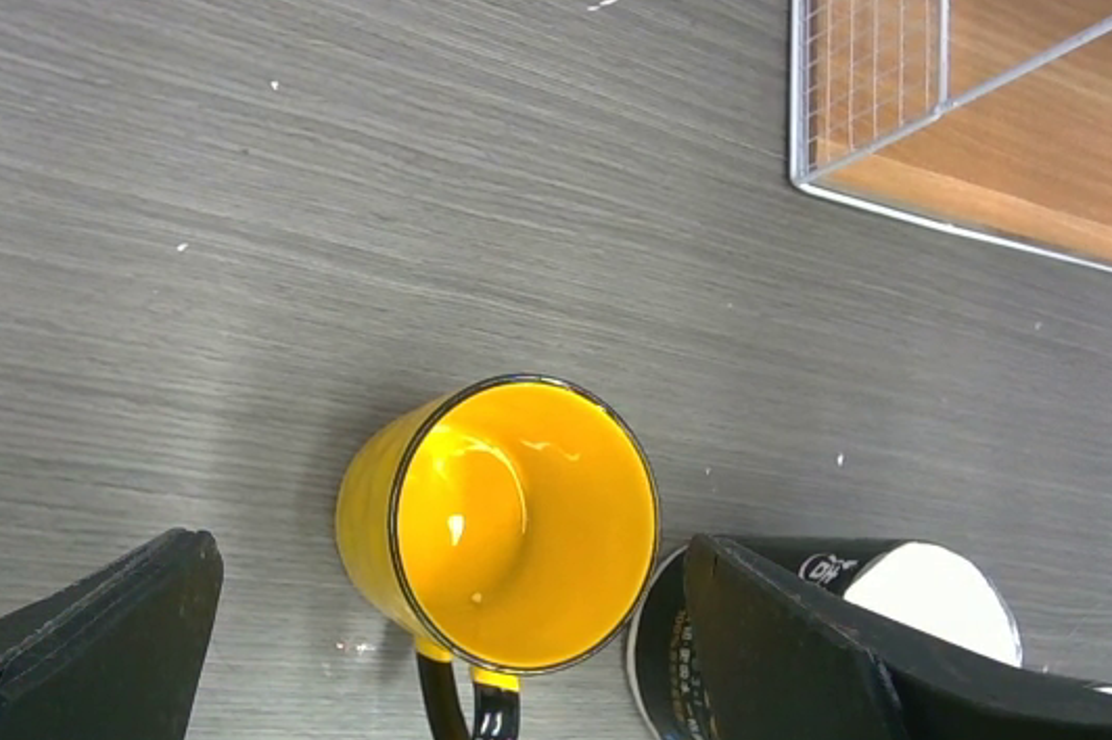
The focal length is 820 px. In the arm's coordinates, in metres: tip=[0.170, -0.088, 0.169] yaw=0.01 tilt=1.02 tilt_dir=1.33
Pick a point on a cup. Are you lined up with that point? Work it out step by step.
Cup: at (496, 515)
Going straight down, the gripper lands at: (287, 545)
Offset right in the picture ≈ 0.078 m
Offset up in the picture ≈ 0.011 m
Picture right, in the arm's axes = (cos(yaw), sin(yaw)) = (cos(0.01), sin(0.01)) = (1.000, 0.010)
Picture up, in the arm's axes = (-sin(yaw), cos(yaw)) = (-0.010, 1.000)
Move = offset right × picture right + offset up × picture up = 0.078 × (1.000, 0.010) + 0.011 × (-0.010, 1.000) = (0.078, 0.012) m
Target = tip + move = (0.170, -0.088) + (0.078, 0.012) = (0.248, -0.076) m
Length of the move = √(0.078² + 0.012²) = 0.079 m
Lined up (within 0.02 m)? 0.079 ≥ 0.02, so no
